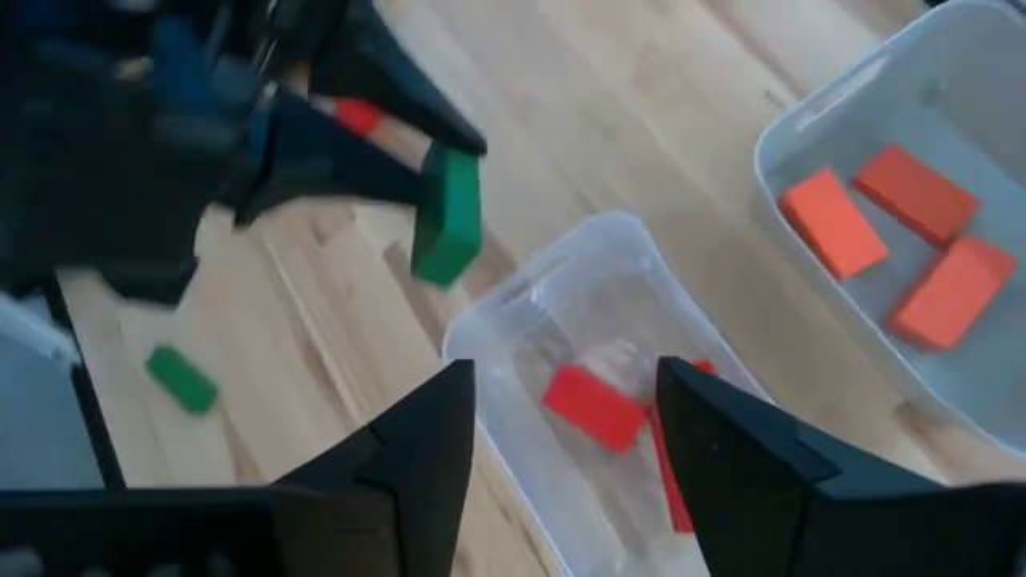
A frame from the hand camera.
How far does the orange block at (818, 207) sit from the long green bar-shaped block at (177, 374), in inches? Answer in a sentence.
Between the long green bar-shaped block at (177, 374) and the orange block at (818, 207), the distance is 20.2 inches.

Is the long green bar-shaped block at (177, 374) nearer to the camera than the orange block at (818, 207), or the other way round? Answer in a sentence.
Weighing the orange block at (818, 207) against the long green bar-shaped block at (177, 374) for camera distance, the nearer is the orange block.

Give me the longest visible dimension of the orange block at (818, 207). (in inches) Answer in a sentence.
Along its longest axis, the orange block at (818, 207) measures 2.4 inches.

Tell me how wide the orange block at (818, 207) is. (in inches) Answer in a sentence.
The span of the orange block at (818, 207) from edge to edge is 1.3 inches.

